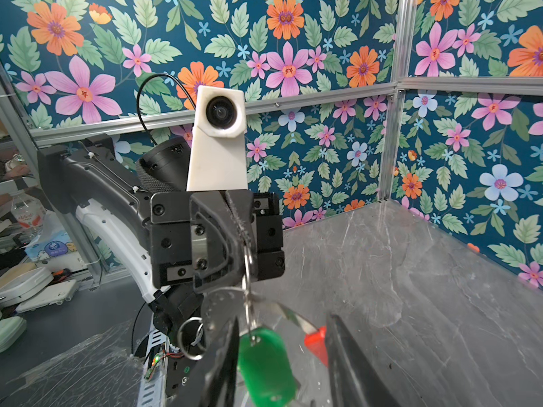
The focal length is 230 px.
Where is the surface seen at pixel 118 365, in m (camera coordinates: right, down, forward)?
(-0.301, 0.298, 0.475)

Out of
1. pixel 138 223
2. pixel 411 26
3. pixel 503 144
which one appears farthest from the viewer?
pixel 411 26

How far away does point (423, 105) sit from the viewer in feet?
2.270

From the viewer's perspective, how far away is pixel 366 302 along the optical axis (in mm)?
523

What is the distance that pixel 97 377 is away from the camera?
0.462 meters

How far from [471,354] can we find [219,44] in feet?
2.702

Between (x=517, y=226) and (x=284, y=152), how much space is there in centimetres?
62.8

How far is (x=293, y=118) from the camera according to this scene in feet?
2.340

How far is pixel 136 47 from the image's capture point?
0.533 m

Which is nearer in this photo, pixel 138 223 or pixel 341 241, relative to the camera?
pixel 138 223

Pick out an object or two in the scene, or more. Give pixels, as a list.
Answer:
- green tag (266,363)

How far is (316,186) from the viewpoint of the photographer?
84.2 centimetres

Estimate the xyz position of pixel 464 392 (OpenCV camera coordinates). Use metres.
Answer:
(0.313, 0.288, 0.365)

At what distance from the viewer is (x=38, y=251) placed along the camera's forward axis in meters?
0.671

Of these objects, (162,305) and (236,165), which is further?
(162,305)

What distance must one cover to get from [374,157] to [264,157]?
0.435 metres

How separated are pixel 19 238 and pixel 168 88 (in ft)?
2.816

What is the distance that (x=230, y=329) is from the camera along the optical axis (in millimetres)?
85
